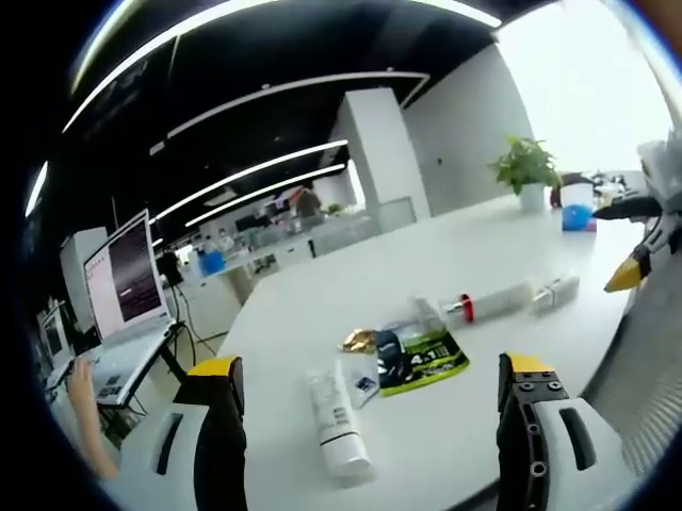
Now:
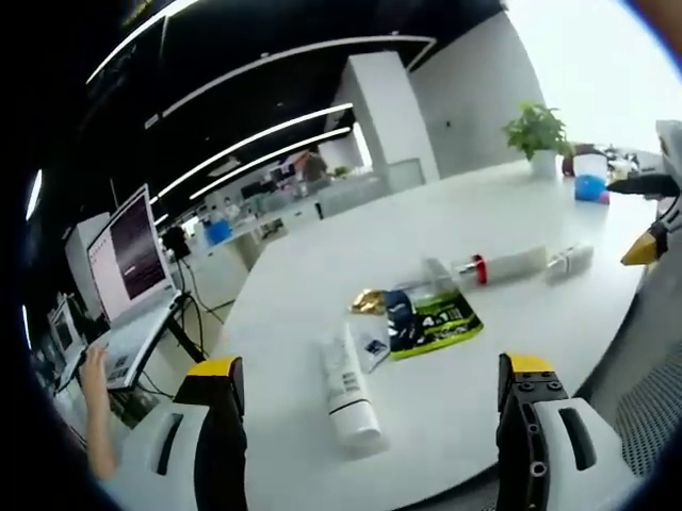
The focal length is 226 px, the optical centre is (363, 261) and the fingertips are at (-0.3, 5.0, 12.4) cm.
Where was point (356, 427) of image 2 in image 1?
[346, 458]
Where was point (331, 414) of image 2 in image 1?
[322, 445]
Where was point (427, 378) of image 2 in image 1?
[415, 412]
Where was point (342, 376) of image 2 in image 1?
[333, 410]
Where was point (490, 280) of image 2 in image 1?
[477, 318]
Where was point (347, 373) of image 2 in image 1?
[338, 408]
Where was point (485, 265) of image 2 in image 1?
[471, 304]
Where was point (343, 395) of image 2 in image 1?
[333, 428]
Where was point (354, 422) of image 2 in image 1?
[344, 453]
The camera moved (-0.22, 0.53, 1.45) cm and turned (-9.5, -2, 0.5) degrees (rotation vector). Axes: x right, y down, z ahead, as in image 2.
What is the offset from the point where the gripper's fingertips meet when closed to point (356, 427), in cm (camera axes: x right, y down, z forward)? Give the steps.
In image 1: (346, 458)
Lens distortion: too large to triangulate
Depth by eye ≈ 15.4 cm
Right of the camera ≈ -0.6 cm
Down from the camera ≈ 14.1 cm
From the fingertips = (right, down, depth) - fingertips = (-0.6, 14.1, 15.4) - (-0.3, 5.0, 12.4) = (-0.3, 9.1, 3.0) cm
Would closing now pinch that exact spot? no
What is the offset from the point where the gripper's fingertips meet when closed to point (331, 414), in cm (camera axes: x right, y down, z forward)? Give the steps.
In image 1: (322, 445)
Lens distortion: too large to triangulate
Depth by eye ≈ 17.4 cm
Right of the camera ≈ -3.0 cm
Down from the camera ≈ 14.2 cm
From the fingertips = (right, down, depth) - fingertips = (-3.0, 14.2, 17.4) - (-0.3, 5.0, 12.4) = (-2.7, 9.2, 5.0) cm
Would closing now pinch that exact spot? no
